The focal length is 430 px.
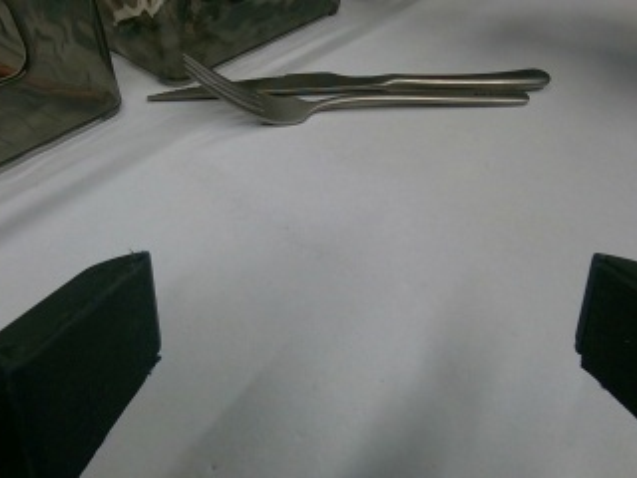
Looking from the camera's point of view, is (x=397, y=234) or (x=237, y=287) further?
(x=397, y=234)

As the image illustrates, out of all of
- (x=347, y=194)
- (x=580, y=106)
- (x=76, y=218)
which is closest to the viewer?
(x=76, y=218)

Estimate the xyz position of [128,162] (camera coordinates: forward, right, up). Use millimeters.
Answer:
(182, -79, 32)

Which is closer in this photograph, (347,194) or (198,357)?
(198,357)

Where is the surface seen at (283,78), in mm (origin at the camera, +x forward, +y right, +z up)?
(232, -19, 86)

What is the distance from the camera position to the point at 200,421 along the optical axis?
120 millimetres

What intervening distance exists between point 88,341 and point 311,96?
187mm

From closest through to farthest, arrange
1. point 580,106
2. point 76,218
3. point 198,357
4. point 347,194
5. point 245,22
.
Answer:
1. point 198,357
2. point 76,218
3. point 347,194
4. point 245,22
5. point 580,106

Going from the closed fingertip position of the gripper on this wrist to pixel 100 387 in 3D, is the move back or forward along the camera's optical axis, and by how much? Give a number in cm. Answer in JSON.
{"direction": "back", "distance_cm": 4.4}

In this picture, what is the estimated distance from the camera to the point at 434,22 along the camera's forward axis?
1.006 feet

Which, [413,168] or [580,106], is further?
[580,106]

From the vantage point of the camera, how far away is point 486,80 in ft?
0.827

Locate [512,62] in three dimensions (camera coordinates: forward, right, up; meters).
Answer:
(0.282, 0.129, 0.117)

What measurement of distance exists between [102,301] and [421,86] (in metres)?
0.216

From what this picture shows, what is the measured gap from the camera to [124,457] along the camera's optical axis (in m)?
0.113

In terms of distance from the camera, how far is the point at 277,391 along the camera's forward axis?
0.128 m

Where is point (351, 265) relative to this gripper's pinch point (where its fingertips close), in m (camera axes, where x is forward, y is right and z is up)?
(0.047, 0.000, -0.002)

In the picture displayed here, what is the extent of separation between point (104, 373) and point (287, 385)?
0.223 feet

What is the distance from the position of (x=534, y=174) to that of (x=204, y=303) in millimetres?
165

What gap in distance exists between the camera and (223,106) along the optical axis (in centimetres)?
21.3

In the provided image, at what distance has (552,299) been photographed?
160mm

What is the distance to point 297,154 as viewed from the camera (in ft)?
0.646

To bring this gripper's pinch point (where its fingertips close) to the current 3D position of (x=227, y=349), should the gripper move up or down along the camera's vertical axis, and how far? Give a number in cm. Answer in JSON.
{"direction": "down", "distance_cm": 2.7}

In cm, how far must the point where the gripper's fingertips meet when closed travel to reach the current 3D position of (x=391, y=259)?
5.3

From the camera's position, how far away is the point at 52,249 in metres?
0.150

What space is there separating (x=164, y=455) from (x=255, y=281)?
59mm

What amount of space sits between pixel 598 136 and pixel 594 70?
8.4 cm
